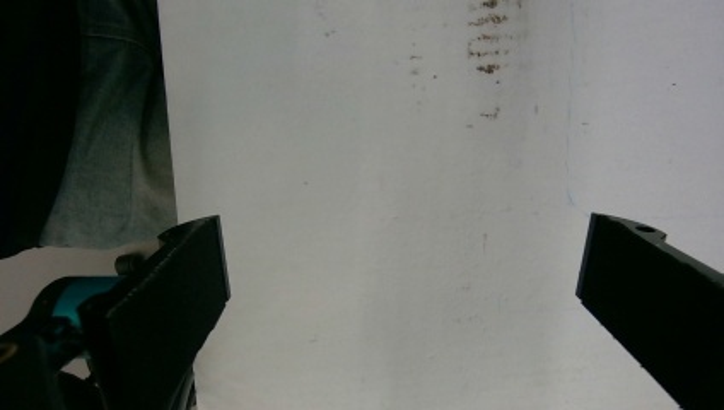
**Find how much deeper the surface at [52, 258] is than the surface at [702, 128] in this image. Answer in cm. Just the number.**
66.1

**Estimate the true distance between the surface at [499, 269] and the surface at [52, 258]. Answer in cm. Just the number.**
111.2

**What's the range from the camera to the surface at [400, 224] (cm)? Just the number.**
28.8

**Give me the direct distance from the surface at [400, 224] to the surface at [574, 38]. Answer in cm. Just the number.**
18.8

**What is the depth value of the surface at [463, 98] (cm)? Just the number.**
27.6

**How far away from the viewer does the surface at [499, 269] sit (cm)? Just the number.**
29.4

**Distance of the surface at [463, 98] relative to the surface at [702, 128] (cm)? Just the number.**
18.4

